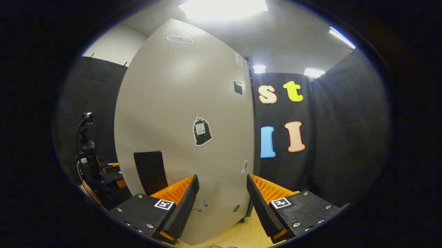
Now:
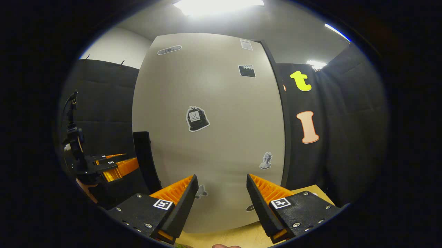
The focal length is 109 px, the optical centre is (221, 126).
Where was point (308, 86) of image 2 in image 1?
[300, 97]
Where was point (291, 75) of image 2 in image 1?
[284, 86]
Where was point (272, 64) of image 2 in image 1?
[253, 82]
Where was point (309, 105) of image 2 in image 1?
[298, 115]
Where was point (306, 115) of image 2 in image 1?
[294, 125]
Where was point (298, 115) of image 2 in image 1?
[286, 125]
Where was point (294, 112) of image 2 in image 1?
[282, 122]
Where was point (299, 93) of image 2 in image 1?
[289, 103]
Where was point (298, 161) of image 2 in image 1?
[282, 168]
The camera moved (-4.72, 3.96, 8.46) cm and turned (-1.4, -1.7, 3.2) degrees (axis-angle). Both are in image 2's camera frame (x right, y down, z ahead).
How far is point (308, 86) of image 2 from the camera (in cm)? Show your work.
In image 1: (300, 97)
Lens distortion: too large to triangulate
Depth ≈ 75.9 cm
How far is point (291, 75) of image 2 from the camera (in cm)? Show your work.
In image 1: (284, 86)
Lens distortion: too large to triangulate
Depth ≈ 86.4 cm
